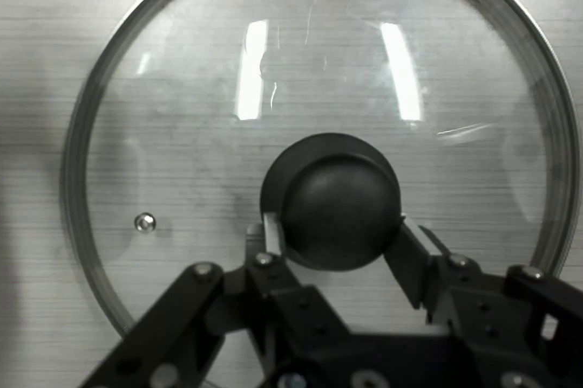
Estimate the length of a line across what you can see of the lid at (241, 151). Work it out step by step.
True span ≈ 25.8 cm
Opposite edges: (63, 177), (572, 105)
Apparent span = √((572 - 63)² + (177 - 105)²) = 514 px
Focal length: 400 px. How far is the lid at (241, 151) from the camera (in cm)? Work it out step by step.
Depth = focal length · true span / apparent span = 400 · 25.8 / 514 = 20.1 cm
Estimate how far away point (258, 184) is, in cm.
20.8
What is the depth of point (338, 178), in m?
0.151
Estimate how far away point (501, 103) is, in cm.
20.1
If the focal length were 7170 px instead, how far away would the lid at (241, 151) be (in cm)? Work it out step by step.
Depth = focal length · true span / apparent span = 7170 · 25.8 / 514 = 359.9 cm
